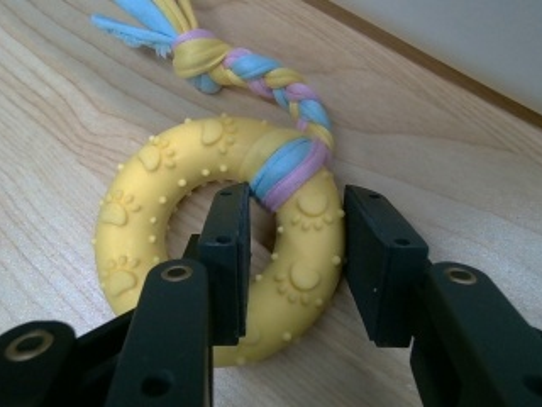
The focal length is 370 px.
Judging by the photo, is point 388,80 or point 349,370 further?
point 388,80

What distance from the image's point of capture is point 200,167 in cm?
9.3

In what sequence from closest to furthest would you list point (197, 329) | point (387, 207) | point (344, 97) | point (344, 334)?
point (197, 329) < point (387, 207) < point (344, 334) < point (344, 97)

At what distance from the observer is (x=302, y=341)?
106 mm

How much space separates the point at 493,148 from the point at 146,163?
10.7 cm

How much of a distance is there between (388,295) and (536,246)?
66mm

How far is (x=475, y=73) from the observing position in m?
0.12

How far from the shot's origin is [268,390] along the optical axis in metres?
0.10

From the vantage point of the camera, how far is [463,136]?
0.395 ft

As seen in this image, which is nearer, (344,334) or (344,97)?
(344,334)

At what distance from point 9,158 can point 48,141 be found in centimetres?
1.5

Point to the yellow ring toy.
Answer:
(154, 221)

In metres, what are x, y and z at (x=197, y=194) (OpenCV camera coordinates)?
(-0.021, -0.003, 0.107)

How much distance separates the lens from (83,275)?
11.4 cm

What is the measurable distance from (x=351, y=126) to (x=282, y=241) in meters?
0.06

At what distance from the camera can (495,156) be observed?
11.8 cm

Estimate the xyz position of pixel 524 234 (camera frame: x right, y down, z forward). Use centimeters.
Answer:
(7.6, 0.9, 11.1)

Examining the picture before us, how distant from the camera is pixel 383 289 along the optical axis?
0.243ft
